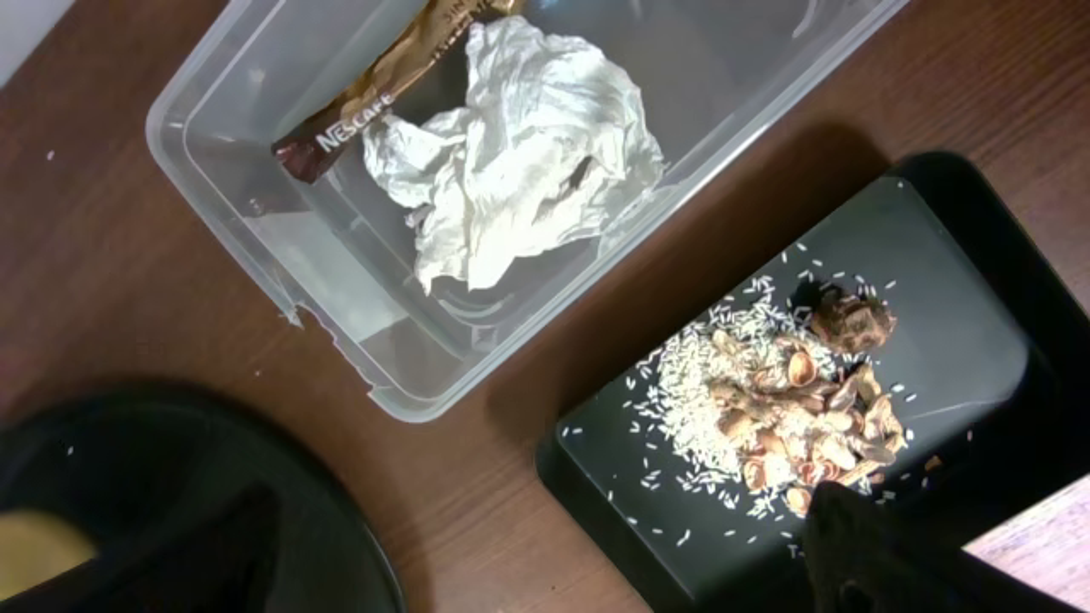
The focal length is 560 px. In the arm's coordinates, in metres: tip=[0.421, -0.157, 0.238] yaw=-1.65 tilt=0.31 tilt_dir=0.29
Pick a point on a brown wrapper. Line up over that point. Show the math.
Brown wrapper: at (309, 150)
Where the gripper would land: (590, 308)
Error right in the picture ~ -0.152 m
Error up in the picture ~ 0.089 m
Picture right, in the arm's axes = (cos(yaw), sin(yaw)) = (cos(-1.65), sin(-1.65)) = (-0.079, -0.997)
Picture up, in the arm's axes = (-sin(yaw), cos(yaw)) = (0.997, -0.079)
Move = error right * picture right + error up * picture up = -0.152 * (-0.079, -0.997) + 0.089 * (0.997, -0.079) = (0.101, 0.145) m
Target = tip + move = (0.421, -0.157) + (0.101, 0.145) = (0.522, -0.012) m
Length of the move = sqrt(0.101**2 + 0.145**2) = 0.177 m
Already lined up (within 0.02 m)? 0.177 >= 0.02, so no
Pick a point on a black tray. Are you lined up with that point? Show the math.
Black tray: at (981, 355)
Where the gripper would land: (590, 308)
Error right in the picture ~ 0.221 m
Error up in the picture ~ -0.022 m
Picture right, in the arm's axes = (cos(yaw), sin(yaw)) = (cos(-1.65), sin(-1.65)) = (-0.079, -0.997)
Picture up, in the arm's axes = (-sin(yaw), cos(yaw)) = (0.997, -0.079)
Move = error right * picture right + error up * picture up = 0.221 * (-0.079, -0.997) + (-0.022) * (0.997, -0.079) = (-0.039, -0.219) m
Target = tip + move = (0.421, -0.157) + (-0.039, -0.219) = (0.382, -0.376) m
Length of the move = sqrt((-0.039)**2 + (-0.219)**2) = 0.222 m
Lined up (within 0.02 m)? 0.222 >= 0.02, so no
